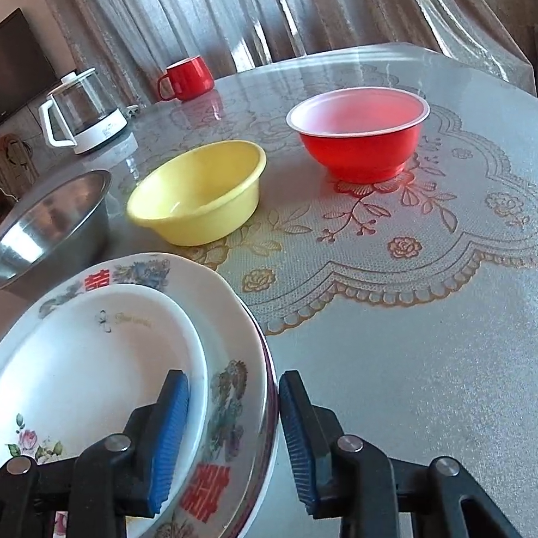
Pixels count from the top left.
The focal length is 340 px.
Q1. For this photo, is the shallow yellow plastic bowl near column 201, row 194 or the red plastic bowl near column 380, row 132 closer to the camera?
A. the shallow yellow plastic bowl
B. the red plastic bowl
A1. B.

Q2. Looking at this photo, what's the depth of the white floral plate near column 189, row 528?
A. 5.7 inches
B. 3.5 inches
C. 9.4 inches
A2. B.

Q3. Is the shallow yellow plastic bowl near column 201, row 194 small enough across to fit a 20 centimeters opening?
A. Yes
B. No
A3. A.

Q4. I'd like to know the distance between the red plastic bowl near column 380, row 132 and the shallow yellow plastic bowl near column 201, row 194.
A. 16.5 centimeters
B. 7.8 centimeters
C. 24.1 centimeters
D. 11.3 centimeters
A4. A.

